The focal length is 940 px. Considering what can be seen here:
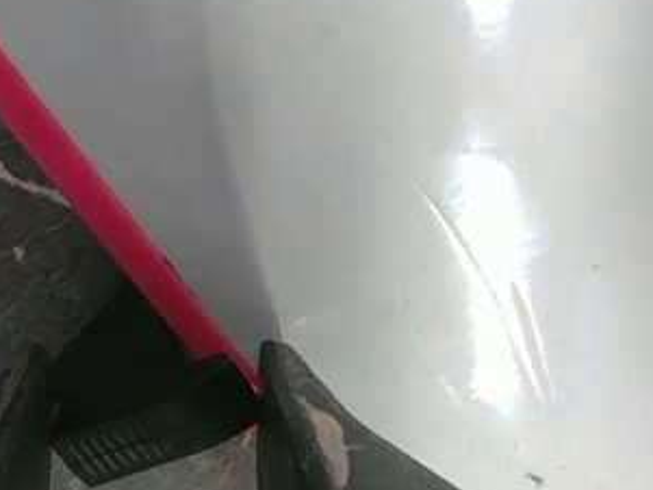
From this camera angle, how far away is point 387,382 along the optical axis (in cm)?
17.8

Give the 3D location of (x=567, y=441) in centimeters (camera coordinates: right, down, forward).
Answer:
(4.6, 3.8, 19.4)

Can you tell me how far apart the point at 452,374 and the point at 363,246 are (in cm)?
3.3

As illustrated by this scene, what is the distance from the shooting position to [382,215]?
0.544ft

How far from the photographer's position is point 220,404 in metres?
0.148

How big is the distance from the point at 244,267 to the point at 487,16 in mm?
57

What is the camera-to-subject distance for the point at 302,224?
0.162 metres

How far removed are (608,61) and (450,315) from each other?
0.167 feet

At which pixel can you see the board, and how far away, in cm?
[643, 53], 17.0 cm

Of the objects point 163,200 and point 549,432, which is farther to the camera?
point 549,432

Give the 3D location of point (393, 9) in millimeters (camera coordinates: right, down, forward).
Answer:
(10, -38, 154)

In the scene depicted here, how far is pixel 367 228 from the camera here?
0.166m

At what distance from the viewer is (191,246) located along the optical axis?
0.157m

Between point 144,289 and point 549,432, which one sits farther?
point 549,432

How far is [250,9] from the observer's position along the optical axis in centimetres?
14.6

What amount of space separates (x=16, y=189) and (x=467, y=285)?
82mm

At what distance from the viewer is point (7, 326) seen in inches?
5.78

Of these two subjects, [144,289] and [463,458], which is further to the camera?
[463,458]
